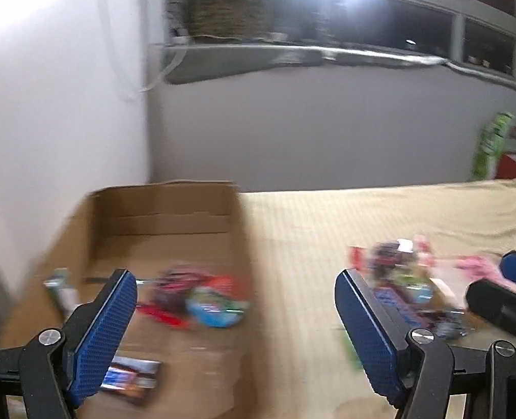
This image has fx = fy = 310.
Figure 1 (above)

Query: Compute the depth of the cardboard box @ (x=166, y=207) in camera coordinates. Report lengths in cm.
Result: 33.7 cm.
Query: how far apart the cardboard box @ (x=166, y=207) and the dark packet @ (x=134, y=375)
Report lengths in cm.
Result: 20.0 cm.
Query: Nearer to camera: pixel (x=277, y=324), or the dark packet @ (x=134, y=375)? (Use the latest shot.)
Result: The dark packet @ (x=134, y=375).
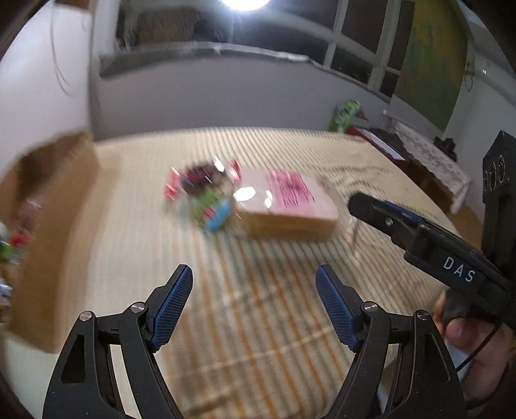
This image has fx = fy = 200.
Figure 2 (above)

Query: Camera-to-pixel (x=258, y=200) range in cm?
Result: 16.9 cm.
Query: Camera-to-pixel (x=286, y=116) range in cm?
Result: 80.0 cm.
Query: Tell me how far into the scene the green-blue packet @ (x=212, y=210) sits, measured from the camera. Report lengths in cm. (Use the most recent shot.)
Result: 17.2 cm.
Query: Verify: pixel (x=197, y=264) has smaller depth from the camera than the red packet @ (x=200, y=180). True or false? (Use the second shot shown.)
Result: True.
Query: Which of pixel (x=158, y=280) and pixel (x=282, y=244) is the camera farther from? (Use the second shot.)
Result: Pixel (x=282, y=244).
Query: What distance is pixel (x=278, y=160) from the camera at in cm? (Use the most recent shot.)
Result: 29.3 cm.
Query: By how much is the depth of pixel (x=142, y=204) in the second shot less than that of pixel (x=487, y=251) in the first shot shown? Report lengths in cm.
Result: 13.7 cm.
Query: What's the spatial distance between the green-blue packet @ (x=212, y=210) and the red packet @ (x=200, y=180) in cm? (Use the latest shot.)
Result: 3.6 cm.
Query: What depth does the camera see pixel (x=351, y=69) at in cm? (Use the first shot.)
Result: 74.1 cm.
